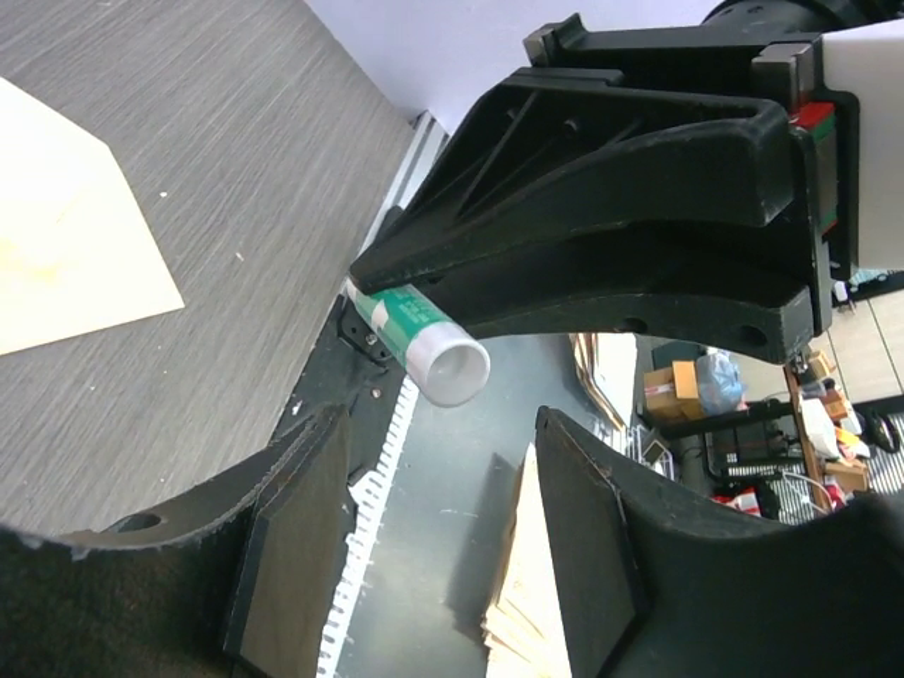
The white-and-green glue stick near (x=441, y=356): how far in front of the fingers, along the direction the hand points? Roughly 0.6 centimetres
